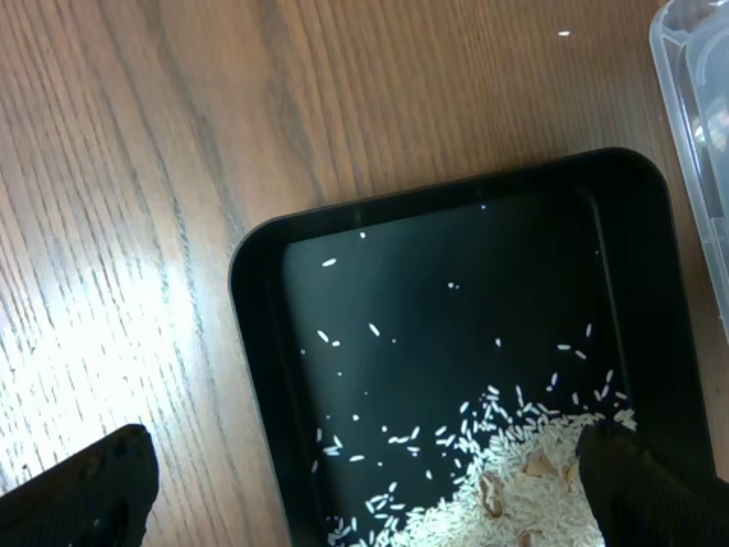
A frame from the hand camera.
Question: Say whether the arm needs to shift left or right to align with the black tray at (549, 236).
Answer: right

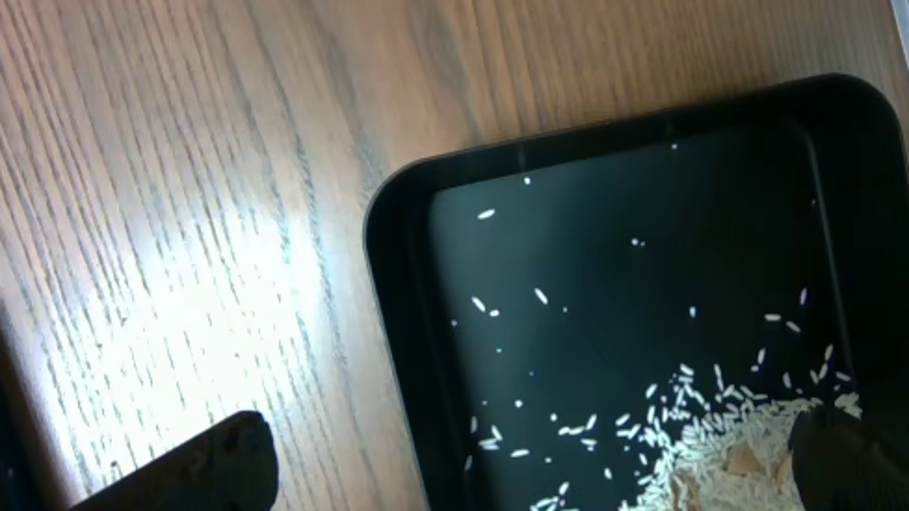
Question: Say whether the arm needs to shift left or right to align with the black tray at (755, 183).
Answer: right

